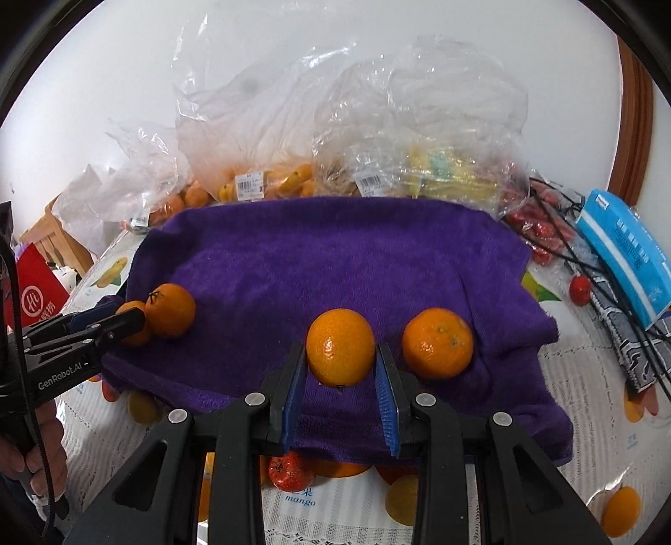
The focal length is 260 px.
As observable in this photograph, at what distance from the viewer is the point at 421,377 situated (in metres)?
0.14

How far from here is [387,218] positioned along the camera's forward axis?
0.24 metres

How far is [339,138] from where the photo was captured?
0.758ft

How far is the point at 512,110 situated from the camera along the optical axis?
122 mm

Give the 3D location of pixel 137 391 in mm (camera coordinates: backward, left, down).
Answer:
(-128, 142, 74)

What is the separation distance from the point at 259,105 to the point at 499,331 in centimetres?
28.0

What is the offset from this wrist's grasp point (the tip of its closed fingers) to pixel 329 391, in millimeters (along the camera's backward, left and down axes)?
(-14, 8, 26)

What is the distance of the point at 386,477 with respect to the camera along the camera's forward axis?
0.354 ft

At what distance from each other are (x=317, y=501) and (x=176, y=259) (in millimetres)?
264

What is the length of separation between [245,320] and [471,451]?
171 millimetres

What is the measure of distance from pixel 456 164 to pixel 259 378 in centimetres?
23.6

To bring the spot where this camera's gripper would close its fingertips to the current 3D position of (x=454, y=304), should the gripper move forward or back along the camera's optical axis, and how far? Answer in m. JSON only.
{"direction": "forward", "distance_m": 0.043}

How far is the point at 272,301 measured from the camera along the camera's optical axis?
0.20 meters

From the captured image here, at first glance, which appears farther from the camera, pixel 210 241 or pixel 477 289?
pixel 210 241

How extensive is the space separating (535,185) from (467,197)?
12.9cm

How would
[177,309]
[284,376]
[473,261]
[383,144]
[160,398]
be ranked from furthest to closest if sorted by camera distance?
1. [383,144]
2. [473,261]
3. [177,309]
4. [160,398]
5. [284,376]

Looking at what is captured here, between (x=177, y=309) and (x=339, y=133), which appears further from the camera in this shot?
(x=339, y=133)

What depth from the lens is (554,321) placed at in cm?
10.4

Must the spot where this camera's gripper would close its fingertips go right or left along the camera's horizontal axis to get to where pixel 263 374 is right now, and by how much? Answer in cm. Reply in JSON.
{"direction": "left", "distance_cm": 5.0}

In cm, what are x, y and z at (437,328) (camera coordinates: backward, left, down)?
(-13.1, -5.2, 2.3)

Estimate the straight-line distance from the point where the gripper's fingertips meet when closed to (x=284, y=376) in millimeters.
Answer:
44

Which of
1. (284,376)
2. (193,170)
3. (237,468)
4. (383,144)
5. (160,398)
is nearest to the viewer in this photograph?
(237,468)

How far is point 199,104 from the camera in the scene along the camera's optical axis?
0.13 meters

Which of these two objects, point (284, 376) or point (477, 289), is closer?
point (284, 376)

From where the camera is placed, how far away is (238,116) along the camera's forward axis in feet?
0.69

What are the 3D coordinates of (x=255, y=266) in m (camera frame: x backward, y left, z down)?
(-0.231, 0.079, -0.017)

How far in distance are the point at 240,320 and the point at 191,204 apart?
10.43 inches
